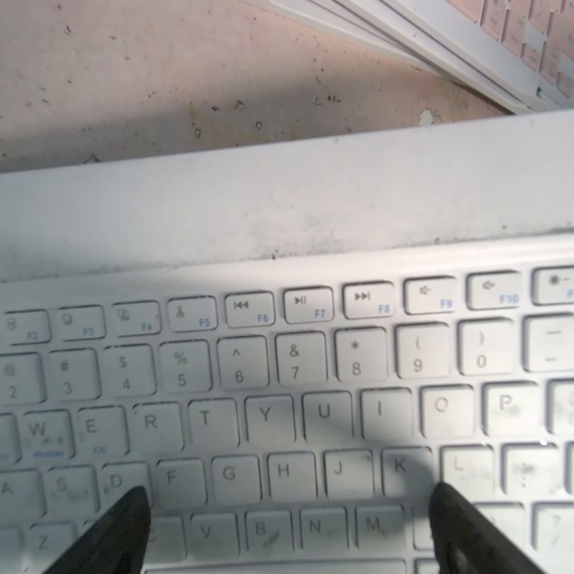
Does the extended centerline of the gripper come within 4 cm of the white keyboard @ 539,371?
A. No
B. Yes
A.
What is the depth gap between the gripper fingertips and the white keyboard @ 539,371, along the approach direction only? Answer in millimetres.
9 mm
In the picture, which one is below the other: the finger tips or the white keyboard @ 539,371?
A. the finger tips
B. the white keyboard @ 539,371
A.
